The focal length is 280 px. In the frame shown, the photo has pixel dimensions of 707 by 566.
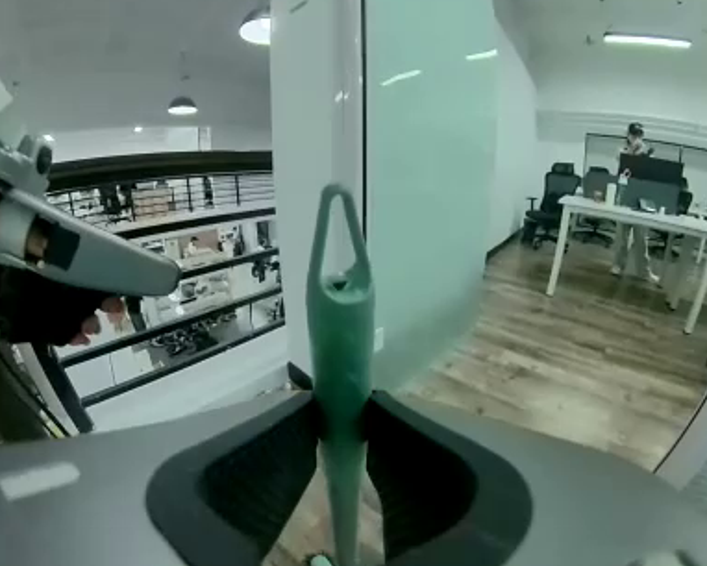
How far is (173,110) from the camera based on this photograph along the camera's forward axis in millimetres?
3748

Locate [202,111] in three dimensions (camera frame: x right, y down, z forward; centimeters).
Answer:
(-272.7, -305.4, 412.0)

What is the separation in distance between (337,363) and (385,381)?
106.0 centimetres

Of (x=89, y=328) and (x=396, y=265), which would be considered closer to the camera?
(x=89, y=328)

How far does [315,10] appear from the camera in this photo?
1.917ft

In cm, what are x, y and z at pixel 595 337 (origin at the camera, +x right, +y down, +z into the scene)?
(155.6, 37.9, 148.6)

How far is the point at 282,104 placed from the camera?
2.595 ft

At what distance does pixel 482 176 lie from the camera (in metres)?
1.206

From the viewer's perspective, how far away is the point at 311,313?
9.7cm

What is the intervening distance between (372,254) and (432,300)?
0.458 m

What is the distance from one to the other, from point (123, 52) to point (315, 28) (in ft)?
15.236

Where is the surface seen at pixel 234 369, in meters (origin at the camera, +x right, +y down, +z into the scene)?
(-0.519, 0.383, 1.151)

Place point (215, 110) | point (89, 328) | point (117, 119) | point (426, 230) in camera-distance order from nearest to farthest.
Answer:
point (89, 328) < point (426, 230) < point (117, 119) < point (215, 110)

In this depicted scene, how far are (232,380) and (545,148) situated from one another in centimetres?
542.7

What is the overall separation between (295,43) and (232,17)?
3.593 meters

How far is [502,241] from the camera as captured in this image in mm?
3606

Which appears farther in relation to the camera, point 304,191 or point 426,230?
point 426,230

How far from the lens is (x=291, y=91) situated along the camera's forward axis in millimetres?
747

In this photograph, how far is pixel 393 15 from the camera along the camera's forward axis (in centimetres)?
60.3

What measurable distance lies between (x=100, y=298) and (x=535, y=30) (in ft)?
18.722

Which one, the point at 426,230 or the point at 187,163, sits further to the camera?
the point at 426,230

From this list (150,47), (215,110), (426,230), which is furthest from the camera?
(215,110)

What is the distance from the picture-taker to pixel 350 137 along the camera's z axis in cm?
67.6
